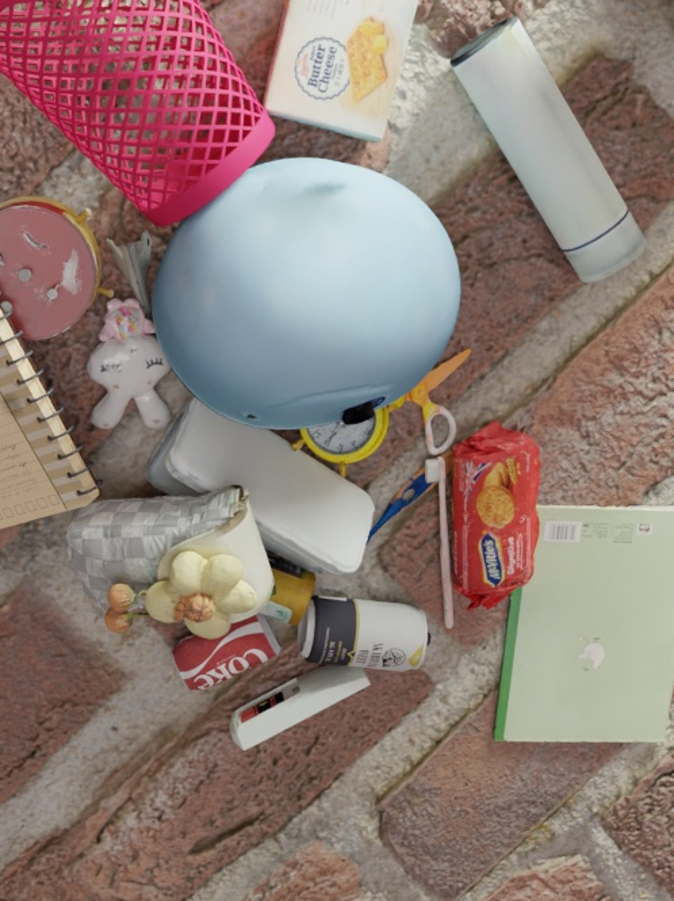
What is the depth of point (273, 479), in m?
1.097
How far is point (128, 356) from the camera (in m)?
1.076
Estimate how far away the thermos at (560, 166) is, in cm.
106.8
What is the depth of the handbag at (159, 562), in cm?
105.7
